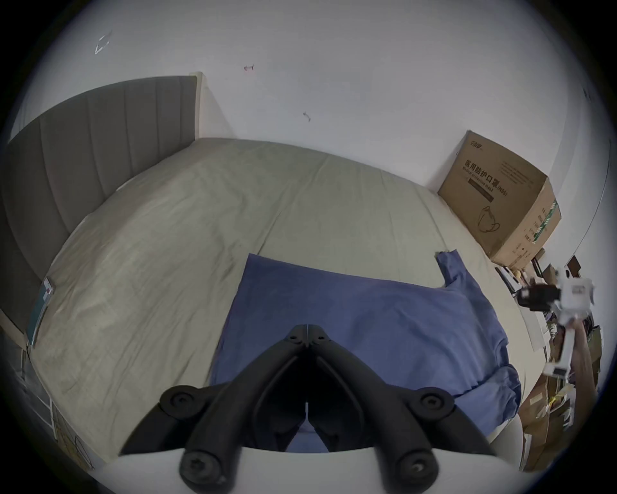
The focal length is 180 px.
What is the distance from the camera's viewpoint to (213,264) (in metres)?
0.27

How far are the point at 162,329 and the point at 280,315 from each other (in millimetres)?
166

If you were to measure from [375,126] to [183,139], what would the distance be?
3.101 ft

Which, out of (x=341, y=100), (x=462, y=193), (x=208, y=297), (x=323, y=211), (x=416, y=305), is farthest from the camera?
(x=462, y=193)

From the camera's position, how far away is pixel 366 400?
4.4 cm

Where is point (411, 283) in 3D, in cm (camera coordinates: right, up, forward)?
(20.9, -7.3, 32.8)

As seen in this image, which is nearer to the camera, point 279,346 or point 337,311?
point 279,346

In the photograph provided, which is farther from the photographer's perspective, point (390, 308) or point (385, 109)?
point (385, 109)

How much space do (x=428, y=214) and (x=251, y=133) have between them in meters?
0.92

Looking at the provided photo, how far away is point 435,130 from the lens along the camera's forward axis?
2.344ft

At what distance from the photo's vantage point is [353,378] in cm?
5.7

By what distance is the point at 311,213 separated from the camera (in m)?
0.42

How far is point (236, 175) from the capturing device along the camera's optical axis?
0.49 meters

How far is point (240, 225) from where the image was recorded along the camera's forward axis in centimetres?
33.9

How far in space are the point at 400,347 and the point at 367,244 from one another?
0.734 ft

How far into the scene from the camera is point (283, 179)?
52.0 cm

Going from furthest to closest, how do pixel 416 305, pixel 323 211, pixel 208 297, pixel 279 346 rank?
pixel 323 211 > pixel 416 305 > pixel 208 297 > pixel 279 346

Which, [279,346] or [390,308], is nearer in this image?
[279,346]

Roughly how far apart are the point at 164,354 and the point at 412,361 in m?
0.35

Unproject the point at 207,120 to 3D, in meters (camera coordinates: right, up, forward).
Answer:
(-0.538, 0.680, 0.719)

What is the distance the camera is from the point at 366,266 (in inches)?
13.29

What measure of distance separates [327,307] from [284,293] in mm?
66

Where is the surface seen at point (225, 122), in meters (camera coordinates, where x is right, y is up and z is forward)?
(-0.435, 0.656, 0.742)
